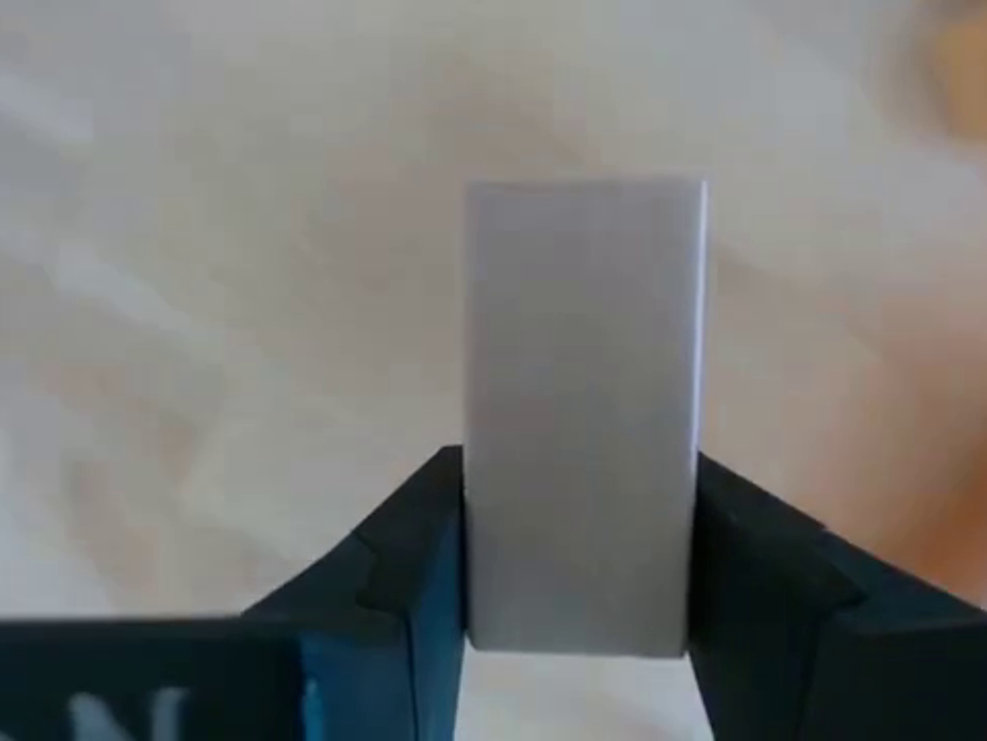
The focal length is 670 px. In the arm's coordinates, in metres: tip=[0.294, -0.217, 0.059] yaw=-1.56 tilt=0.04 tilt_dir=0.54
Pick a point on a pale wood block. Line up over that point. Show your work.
Pale wood block: pixel (580, 412)
Going straight down, the gripper lands at: (553, 484)
Offset right in the image ≈ 0.001 m
Offset up in the image ≈ 0.021 m
Image right, in the arm's axes = (cos(yaw), sin(yaw)) = (cos(-1.56), sin(-1.56)) = (0.011, -1.000)
Image up, in the arm's axes = (-sin(yaw), cos(yaw)) = (1.000, 0.011)
Move = offset right · image right + offset up · image up = 0.001 · (0.011, -1.000) + 0.021 · (1.000, 0.011) = (0.021, -0.001) m
Goal = tip + move = (0.294, -0.217) + (0.021, -0.001) = (0.315, -0.218) m
Length of the move = √(0.021² + (-0.001)²) = 0.021 m
Lined up before the move (within 0.02 m)? 0.021 ≥ 0.02, so no
